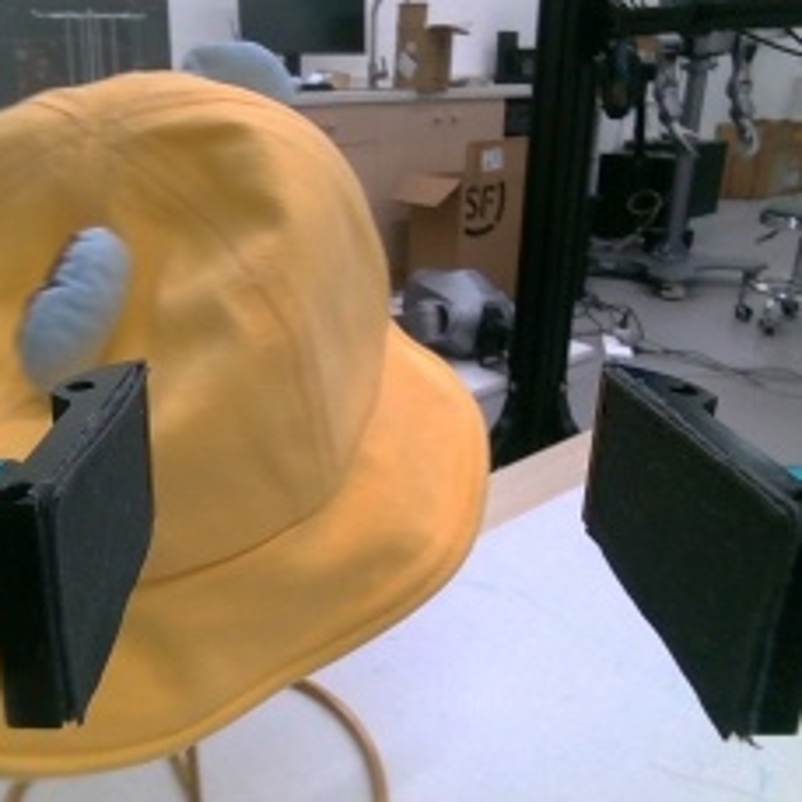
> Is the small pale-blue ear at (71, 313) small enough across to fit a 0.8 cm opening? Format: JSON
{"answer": false}
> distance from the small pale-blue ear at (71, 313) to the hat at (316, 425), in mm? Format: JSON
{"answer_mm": 62}
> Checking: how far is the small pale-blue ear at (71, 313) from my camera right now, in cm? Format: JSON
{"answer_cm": 17}
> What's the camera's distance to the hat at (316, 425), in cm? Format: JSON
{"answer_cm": 18}
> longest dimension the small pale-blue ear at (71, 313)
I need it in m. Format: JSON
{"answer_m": 0.04}
